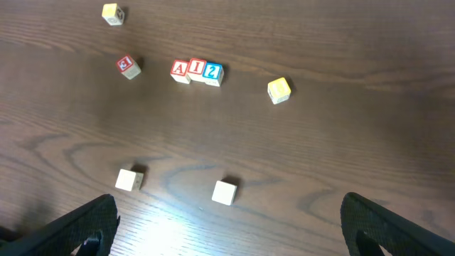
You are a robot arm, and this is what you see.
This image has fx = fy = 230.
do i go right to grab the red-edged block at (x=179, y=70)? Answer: No.
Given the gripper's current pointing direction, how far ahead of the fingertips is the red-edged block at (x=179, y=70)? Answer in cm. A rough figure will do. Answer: Estimated 35 centimetres.
